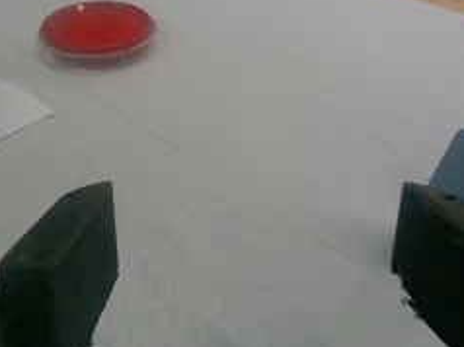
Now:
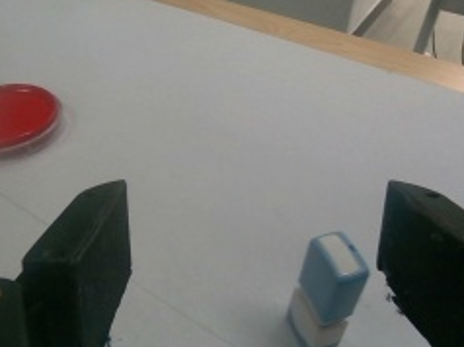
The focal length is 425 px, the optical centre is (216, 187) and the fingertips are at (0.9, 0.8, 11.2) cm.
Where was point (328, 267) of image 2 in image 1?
out of view
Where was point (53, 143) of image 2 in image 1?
[147, 57]
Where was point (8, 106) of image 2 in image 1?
[106, 18]
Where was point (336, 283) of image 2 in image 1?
out of view
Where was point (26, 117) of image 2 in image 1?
[122, 30]
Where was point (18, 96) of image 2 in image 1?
[115, 11]
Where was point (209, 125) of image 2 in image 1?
[305, 57]
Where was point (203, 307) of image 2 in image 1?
[308, 214]
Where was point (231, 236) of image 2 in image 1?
[332, 155]
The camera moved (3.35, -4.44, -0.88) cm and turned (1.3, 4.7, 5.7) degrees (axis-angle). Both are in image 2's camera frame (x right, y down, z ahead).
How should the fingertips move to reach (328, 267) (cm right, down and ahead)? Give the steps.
In image 1: out of view, so can't triangulate
Depth: about 15.4 cm
Right of the camera = (x - centre x) * depth / focal length = (328 - 216) * 15.4 / 425 = 4.1 cm
Down from the camera = (y - centre y) * depth / focal length = (267 - 187) * 15.4 / 425 = 2.9 cm
Offset = (right, down, depth) - fingertips = (4.1, 2.9, 15.4) - (0.9, 0.8, 11.2) = (3.2, 2.1, 4.2) cm
Between the fingers? no
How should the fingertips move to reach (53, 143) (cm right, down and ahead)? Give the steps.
In image 1: (147, 57)
Lens distortion: small
Without the rotation = (147, 57) rotated by (-1.3, -4.7, -5.7) degrees = (99, 75)
Shift in y = 75 - 143 = -68 px
Pixels from centre = 75 - 187 = -112 px
Depth = (focal length * move down - pixels from centre * move ahead) / shift = (425 * (-4.44) - (-112) * (-0.88)) / (-68) = (-1887 - 98.56) / (-68) = -1985.56 / (-68) = 29.2 cm
Right of the camera = (x - centre x) * depth / focal length = (53 - 216) * 29.2 / 425 = -11.2 cm
Down from the camera = (y - centre y) * depth / focal length = (143 - 187) * 29.2 / 425 = -3.0 cm
Offset = (right, down, depth) - fingertips = (-11.2, -3.0, 29.2) - (0.9, 0.8, 11.2) = (-12.1, -3.8, 18.0) cm
Between the fingers? no
